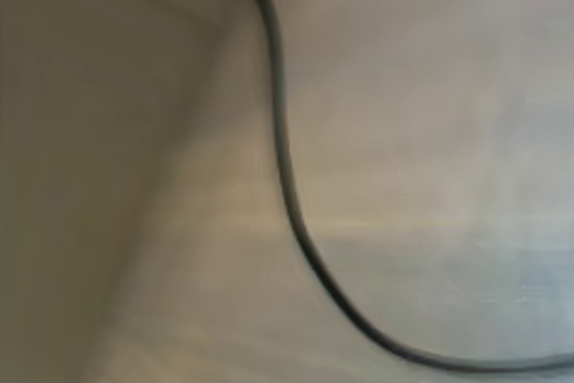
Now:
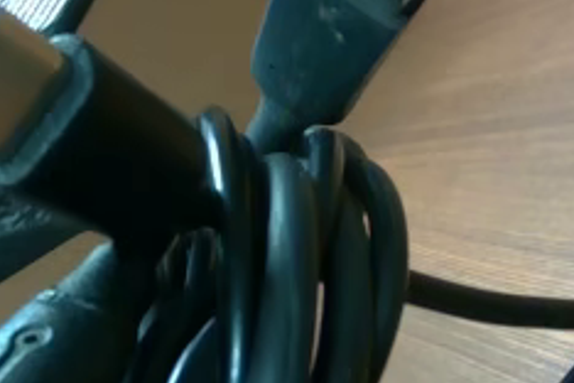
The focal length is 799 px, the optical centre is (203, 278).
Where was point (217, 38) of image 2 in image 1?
[82, 51]
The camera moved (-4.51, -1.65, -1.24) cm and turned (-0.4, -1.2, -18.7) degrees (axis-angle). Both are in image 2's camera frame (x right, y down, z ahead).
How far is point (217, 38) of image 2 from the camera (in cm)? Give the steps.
In image 1: (82, 51)
Lens distortion: small
Without the rotation = (82, 51) rotated by (0.4, 1.2, 18.7) degrees = (179, 21)
Shift in x = 179 - 217 = -38 px
Pixels from centre = 179 - 203 = -24 px
Depth = (focal length * move right - pixels from centre * move ahead) / shift = (799 * (-4.51) - (-24) * (-1.24)) / (-38) = (-3603.49 - 29.76) / (-38) = -3633.25 / (-38) = 95.6 cm
